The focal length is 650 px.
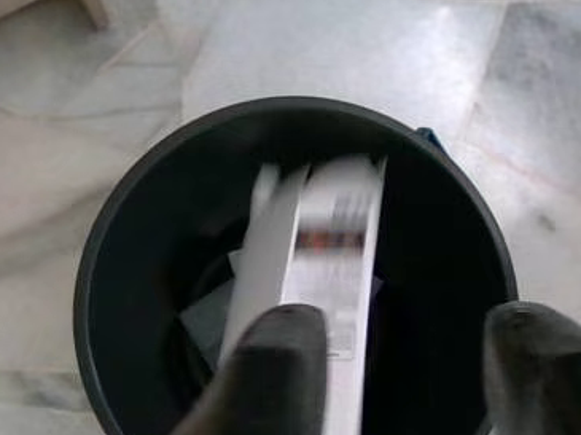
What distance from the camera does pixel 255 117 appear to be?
449 mm

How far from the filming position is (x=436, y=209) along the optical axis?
48.6 cm

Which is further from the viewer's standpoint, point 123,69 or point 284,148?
point 123,69

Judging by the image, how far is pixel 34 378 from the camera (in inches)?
26.92

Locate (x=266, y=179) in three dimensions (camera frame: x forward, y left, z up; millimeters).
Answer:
(546, 19, 30)

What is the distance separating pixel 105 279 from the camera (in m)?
0.44

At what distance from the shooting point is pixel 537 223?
2.441 ft

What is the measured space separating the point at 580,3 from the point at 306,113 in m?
0.54

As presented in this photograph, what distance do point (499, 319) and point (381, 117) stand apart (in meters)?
0.37

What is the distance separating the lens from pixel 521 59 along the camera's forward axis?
785mm

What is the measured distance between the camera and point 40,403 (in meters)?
0.68

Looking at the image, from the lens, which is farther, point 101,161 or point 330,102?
point 101,161

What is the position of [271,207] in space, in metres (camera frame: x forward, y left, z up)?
(0.536, 0.015, 0.007)

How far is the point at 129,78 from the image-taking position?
29.30 inches

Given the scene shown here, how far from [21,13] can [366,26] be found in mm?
375

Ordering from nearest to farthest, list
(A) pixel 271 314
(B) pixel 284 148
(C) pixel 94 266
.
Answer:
(A) pixel 271 314, (C) pixel 94 266, (B) pixel 284 148

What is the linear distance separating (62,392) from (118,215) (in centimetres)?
33.8
